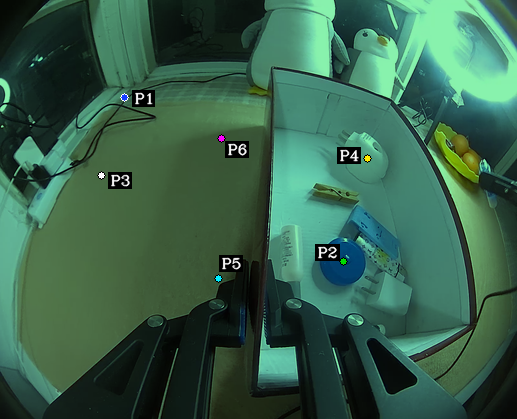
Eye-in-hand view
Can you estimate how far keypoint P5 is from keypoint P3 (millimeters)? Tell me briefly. 234 millimetres or so.
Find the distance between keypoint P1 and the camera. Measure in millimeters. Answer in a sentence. It's 355 millimetres away.
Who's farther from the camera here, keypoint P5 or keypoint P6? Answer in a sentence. The farther one is keypoint P6.
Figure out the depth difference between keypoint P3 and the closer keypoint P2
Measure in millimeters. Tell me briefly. Around 52 millimetres, I think.
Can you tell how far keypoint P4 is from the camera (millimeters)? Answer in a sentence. I'd say 221 millimetres.
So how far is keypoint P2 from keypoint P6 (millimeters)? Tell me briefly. About 230 millimetres apart.
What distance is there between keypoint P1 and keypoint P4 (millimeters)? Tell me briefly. Looks like 538 millimetres.
